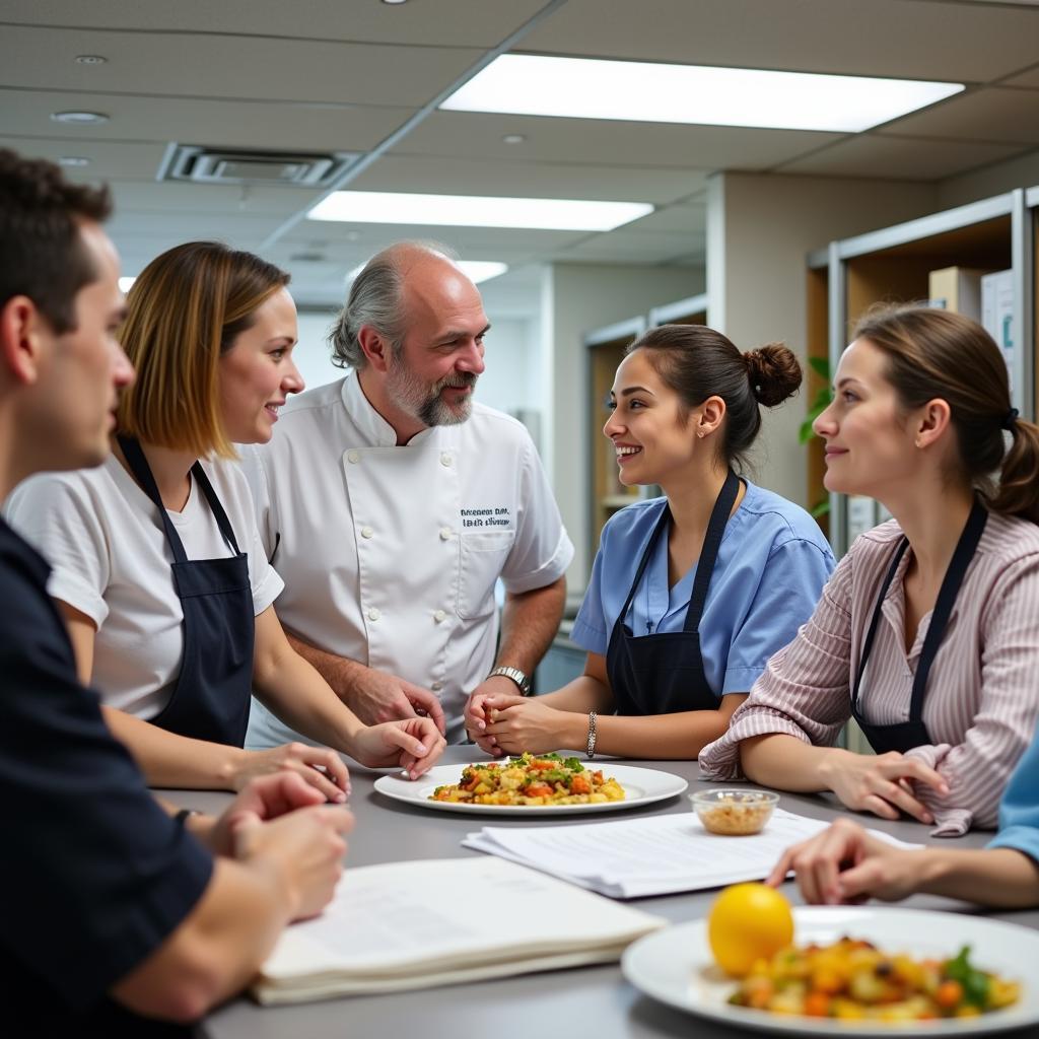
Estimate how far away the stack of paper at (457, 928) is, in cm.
115.3
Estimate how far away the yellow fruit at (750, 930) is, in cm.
105.7
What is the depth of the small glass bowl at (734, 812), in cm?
156.1
